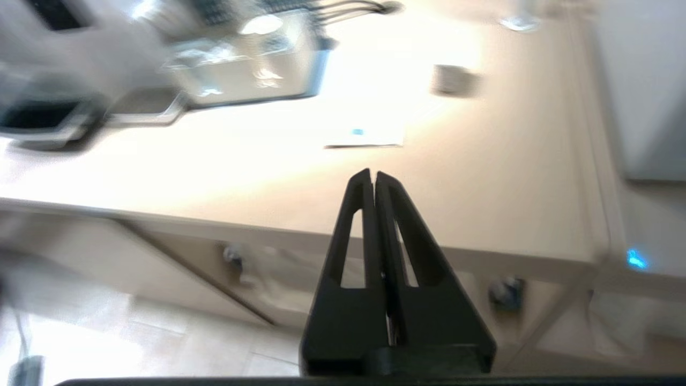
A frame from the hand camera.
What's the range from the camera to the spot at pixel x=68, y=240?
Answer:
Approximately 93.1 cm.
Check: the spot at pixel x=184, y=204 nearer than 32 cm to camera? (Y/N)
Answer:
N
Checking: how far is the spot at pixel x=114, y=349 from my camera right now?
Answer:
It's about 153.0 cm away.
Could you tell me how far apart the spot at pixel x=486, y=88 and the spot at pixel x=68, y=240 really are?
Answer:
About 109.0 cm.
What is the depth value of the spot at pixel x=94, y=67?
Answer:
78.1 cm.
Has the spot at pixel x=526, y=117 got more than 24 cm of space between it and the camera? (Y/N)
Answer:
Y
